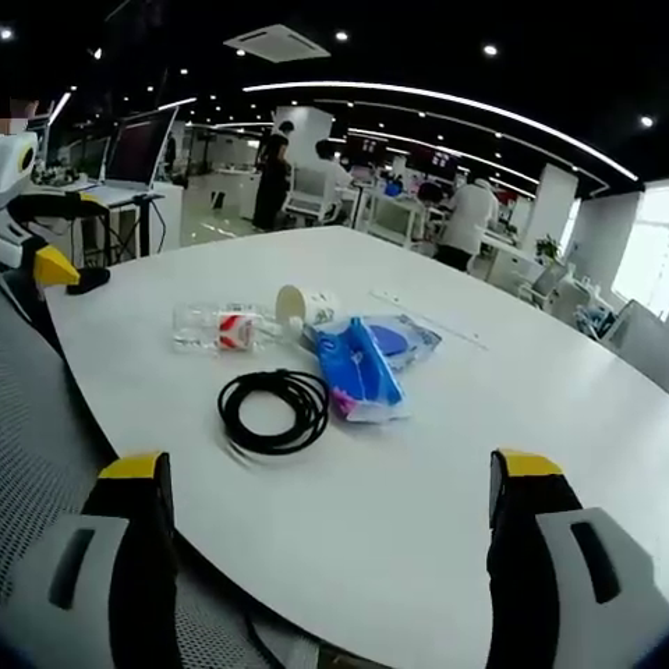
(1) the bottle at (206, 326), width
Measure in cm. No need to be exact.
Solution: 6cm
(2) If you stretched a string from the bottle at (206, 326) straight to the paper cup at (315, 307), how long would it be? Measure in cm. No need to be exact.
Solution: 16cm
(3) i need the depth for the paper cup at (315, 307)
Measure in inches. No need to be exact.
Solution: 17in
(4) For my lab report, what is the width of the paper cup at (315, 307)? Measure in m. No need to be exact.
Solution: 0.05m
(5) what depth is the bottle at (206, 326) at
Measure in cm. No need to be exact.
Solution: 35cm
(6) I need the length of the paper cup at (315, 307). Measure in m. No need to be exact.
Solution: 0.10m
